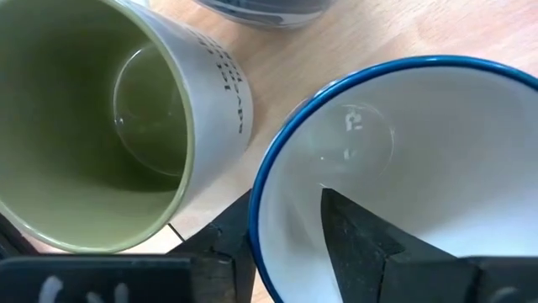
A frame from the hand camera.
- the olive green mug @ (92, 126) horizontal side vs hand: left
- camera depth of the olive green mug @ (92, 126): 15.3 cm
